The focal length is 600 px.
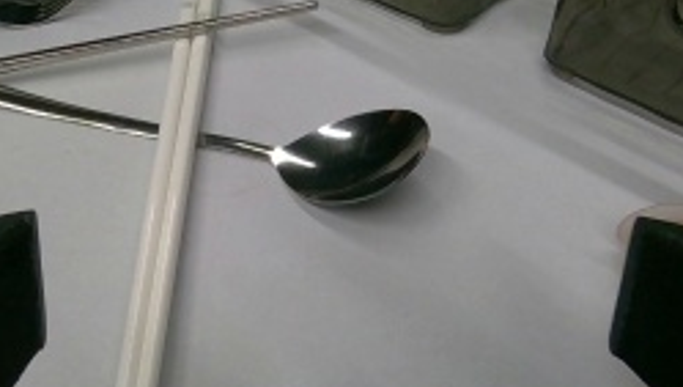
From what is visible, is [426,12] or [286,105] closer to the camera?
[286,105]

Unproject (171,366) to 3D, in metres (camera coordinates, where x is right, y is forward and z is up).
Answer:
(-0.044, 0.150, -0.045)

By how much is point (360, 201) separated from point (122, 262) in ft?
0.242

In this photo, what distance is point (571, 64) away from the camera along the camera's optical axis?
0.209 metres

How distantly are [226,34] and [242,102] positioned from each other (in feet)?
0.154

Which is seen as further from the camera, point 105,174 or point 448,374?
point 105,174

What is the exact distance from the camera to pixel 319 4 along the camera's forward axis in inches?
9.88

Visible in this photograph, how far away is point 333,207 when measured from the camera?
0.182m

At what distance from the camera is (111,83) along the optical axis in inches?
9.02

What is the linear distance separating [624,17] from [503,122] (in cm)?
4.5

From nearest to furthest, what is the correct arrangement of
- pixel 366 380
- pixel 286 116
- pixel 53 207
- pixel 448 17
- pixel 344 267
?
1. pixel 366 380
2. pixel 344 267
3. pixel 53 207
4. pixel 286 116
5. pixel 448 17

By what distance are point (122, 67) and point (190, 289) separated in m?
0.117

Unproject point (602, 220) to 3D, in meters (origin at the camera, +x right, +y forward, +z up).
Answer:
(0.070, 0.173, -0.007)

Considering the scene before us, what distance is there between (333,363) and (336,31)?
0.465ft

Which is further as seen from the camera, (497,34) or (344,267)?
(497,34)

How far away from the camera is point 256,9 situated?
0.256 meters

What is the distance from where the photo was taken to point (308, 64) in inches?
8.98

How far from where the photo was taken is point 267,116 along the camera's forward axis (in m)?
0.210

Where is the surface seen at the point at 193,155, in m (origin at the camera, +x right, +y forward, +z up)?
(-0.051, 0.199, 0.013)

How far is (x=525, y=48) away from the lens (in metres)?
0.226

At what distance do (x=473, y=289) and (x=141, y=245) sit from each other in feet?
0.311

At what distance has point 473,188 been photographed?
18.4 cm

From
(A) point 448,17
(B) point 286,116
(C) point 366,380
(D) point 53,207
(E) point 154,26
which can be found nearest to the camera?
(C) point 366,380
